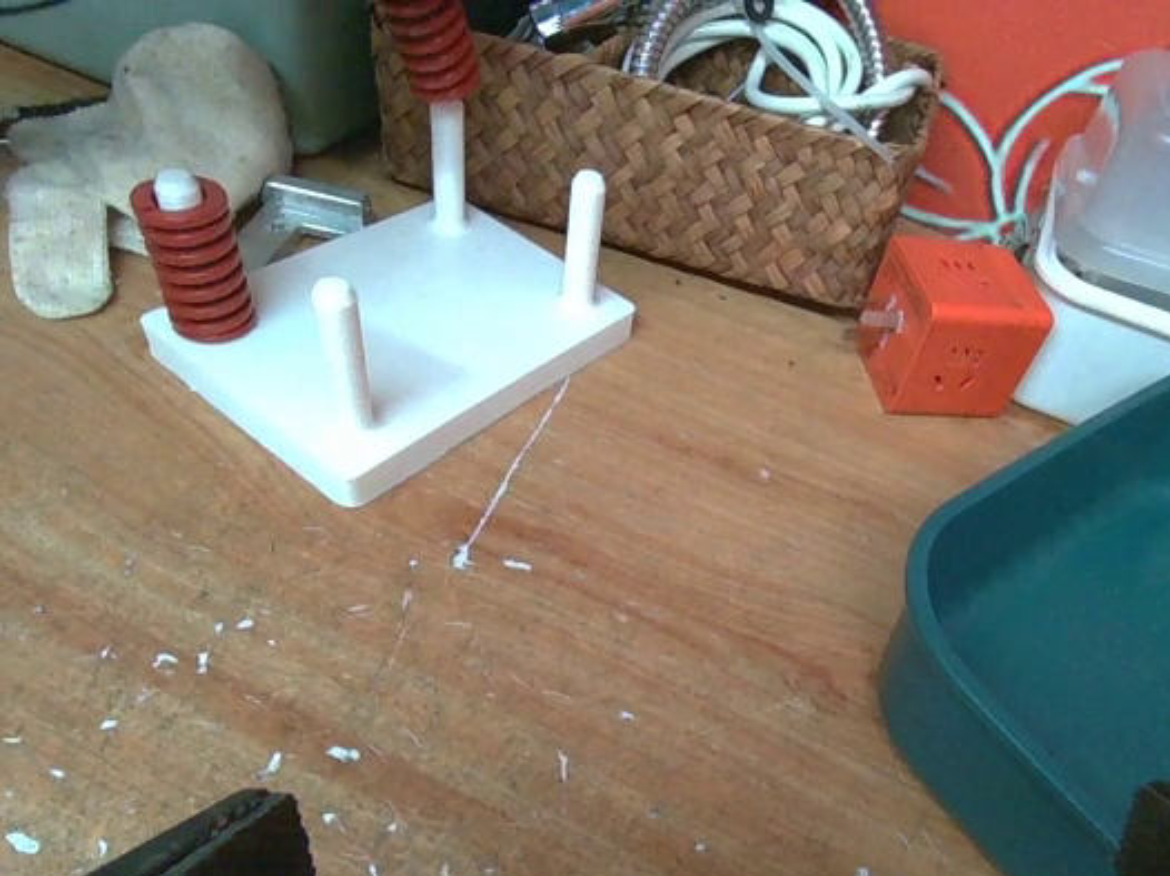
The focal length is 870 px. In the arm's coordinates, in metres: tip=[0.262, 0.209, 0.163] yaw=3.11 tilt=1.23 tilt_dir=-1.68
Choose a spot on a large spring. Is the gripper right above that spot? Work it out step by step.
Large spring: at (452, 54)
Where the gripper would land: below the image
Gap right in the image ≈ -0.095 m
Gap up in the image ≈ 0.317 m
Image right, in the arm's axes = (cos(yaw), sin(yaw)) = (cos(3.11), sin(3.11)) = (-1.000, 0.032)
Image up, in the arm's axes = (-sin(yaw), cos(yaw)) = (-0.032, -1.000)
Move = gap right × image right + gap up × image up = -0.095 × (-1.000, 0.032) + 0.317 × (-0.032, -1.000) = (0.085, -0.320) m
Goal = tip + move = (0.262, 0.209) + (0.085, -0.320) = (0.347, -0.111) m
Distance to move = √(0.085² + (-0.320)²) = 0.331 m
Lined up (within 0.02 m)? 0.331 ≥ 0.02, so no
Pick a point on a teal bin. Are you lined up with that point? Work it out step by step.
Teal bin: at (1144, 605)
Where the gripper would land: below the image
Gap right in the image ≈ 0.203 m
Gap up in the image ≈ 0.172 m
Image right, in the arm's axes = (cos(yaw), sin(yaw)) = (cos(3.11), sin(3.11)) = (-1.000, 0.032)
Image up, in the arm's axes = (-sin(yaw), cos(yaw)) = (-0.032, -1.000)
Move = gap right × image right + gap up × image up = 0.203 × (-1.000, 0.032) + 0.172 × (-0.032, -1.000) = (-0.209, -0.166) m
Goal = tip + move = (0.262, 0.209) + (-0.209, -0.166) = (0.053, 0.043) m
Distance to move = √((-0.209)² + (-0.166)²) = 0.267 m
Lined up (within 0.02 m)? 0.267 ≥ 0.02, so no
